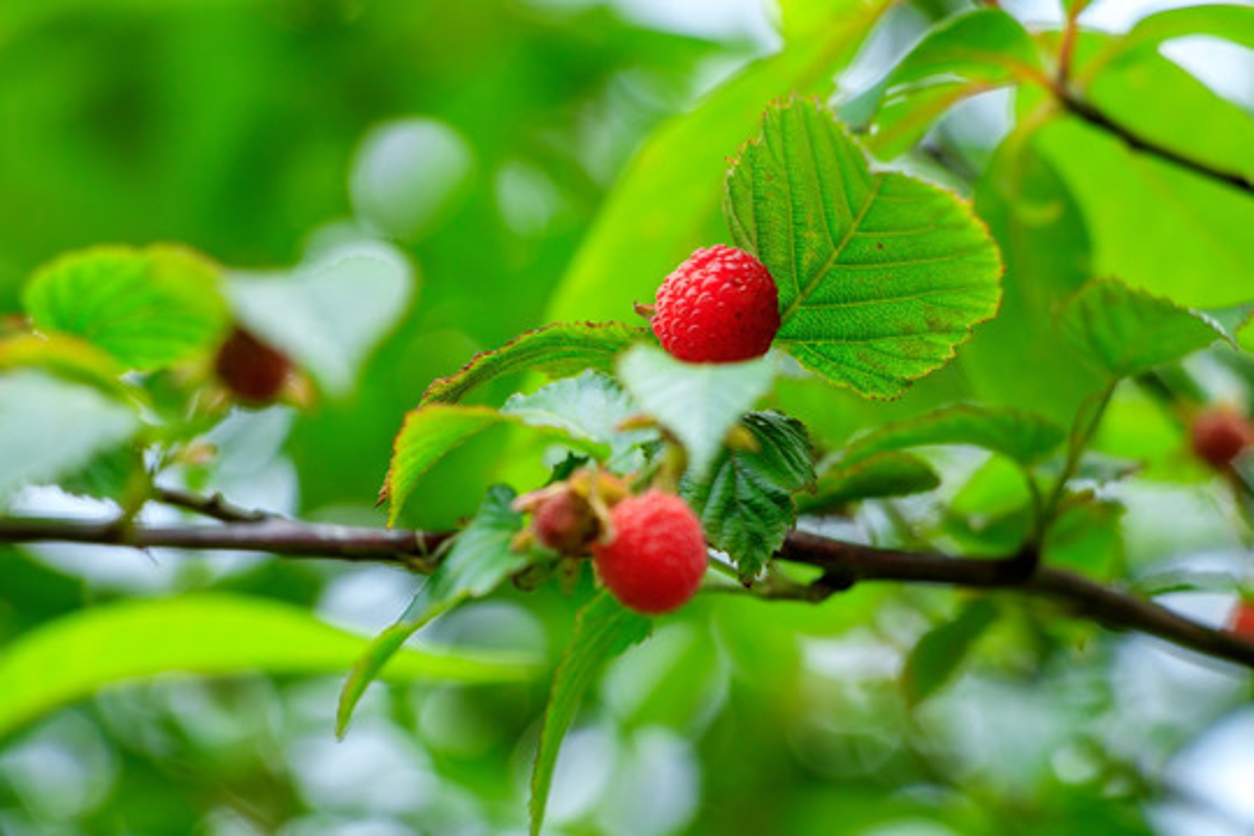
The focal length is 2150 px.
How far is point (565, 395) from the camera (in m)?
0.236
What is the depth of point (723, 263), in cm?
22.5
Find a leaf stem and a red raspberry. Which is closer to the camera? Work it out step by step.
Leaf stem: pixel (1074, 458), depth ≈ 28.3 cm
Red raspberry: pixel (718, 307), depth ≈ 22.2 cm
Compare the depths: 22.2 < 28.3
Closer: red raspberry
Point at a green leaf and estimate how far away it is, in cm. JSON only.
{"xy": [858, 254], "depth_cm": 22.8}
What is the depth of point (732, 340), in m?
0.224
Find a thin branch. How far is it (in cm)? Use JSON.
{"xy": [210, 507], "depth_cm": 26.1}
